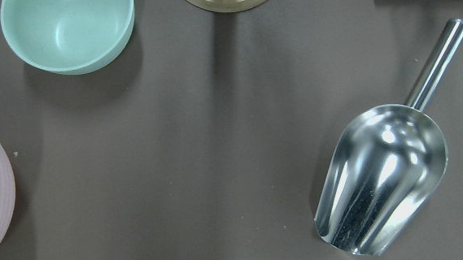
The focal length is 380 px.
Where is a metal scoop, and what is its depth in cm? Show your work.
Pixel: (387, 166)
Endpoints: (369, 110), (444, 171)
Size in the image = sqrt((444 - 369)**2 + (171 - 110)**2) = 97 px
True size ~ 8.5 cm
Depth = focal length * true size / size in the image = 380 * 8.5 / 97 = 33.3 cm
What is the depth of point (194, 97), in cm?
40.6
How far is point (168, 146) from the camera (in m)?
0.399
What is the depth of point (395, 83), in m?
0.395
